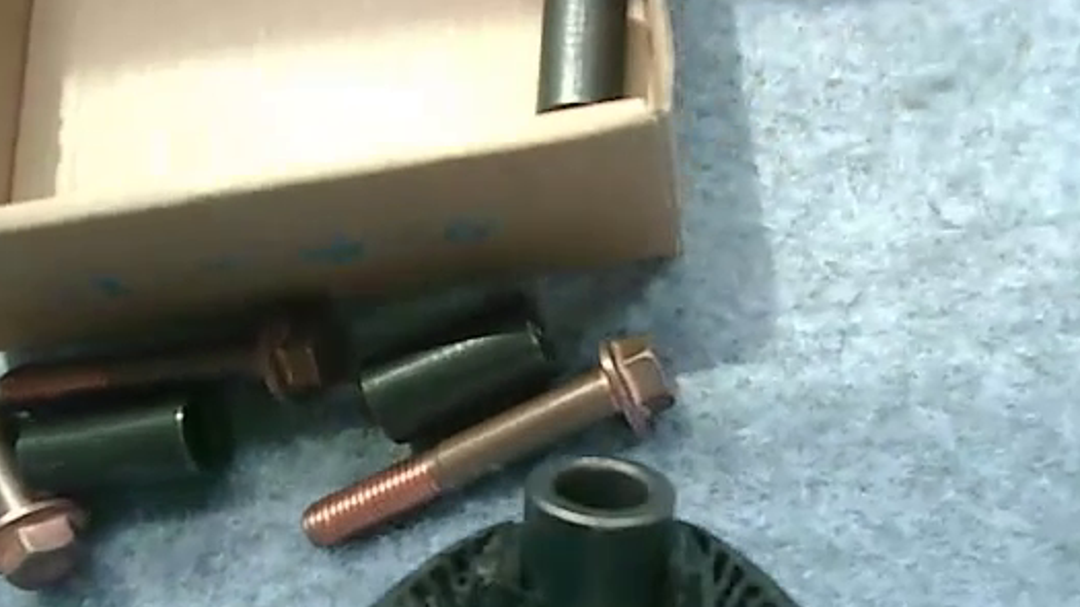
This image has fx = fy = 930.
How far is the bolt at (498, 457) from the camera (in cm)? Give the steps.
Actual size ~ 7.2 cm
Edges: (344, 543), (661, 367)
Size in pixels = sqrt((661 - 344)**2 + (543 - 367)**2) = 363 px
Depth = focal length * actual size / size in pixels = 930 * 7.2 / 363 = 18.4 cm
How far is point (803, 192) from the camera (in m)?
0.189
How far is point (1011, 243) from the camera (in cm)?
18.1
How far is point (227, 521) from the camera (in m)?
0.187
